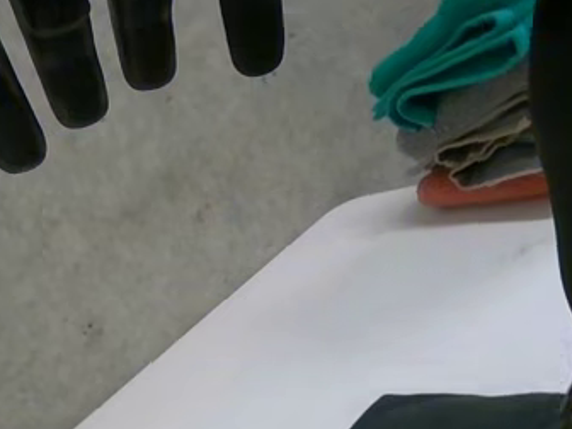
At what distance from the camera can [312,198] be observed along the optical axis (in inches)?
38.59

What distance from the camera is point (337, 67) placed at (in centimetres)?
105.9

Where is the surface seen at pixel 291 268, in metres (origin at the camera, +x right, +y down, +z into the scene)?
(0.007, 0.067, 0.828)

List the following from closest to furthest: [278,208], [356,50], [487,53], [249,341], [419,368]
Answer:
[419,368] < [487,53] < [249,341] < [278,208] < [356,50]

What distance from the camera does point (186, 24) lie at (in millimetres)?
865

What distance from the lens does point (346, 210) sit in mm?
952

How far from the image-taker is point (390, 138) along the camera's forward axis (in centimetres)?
113.0

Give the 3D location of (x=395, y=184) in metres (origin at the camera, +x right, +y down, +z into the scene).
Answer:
(0.180, -0.047, 1.121)

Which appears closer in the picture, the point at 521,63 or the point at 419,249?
the point at 521,63

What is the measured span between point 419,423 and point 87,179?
522mm

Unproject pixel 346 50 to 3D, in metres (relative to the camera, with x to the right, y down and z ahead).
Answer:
(0.093, -0.255, 1.078)

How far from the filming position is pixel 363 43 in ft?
3.645

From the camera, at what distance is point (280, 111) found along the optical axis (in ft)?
3.149

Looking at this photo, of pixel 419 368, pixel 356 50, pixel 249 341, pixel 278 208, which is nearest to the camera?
pixel 419 368

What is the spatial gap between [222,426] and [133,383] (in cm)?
22.2

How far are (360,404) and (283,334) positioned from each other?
188 mm

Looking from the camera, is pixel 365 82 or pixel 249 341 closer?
pixel 249 341

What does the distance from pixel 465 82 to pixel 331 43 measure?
49.8 centimetres

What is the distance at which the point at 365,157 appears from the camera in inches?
42.39

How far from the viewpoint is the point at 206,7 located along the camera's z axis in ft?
2.926

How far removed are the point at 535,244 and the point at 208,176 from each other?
0.422 metres

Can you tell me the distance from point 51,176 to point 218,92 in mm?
266

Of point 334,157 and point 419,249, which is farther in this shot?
point 334,157
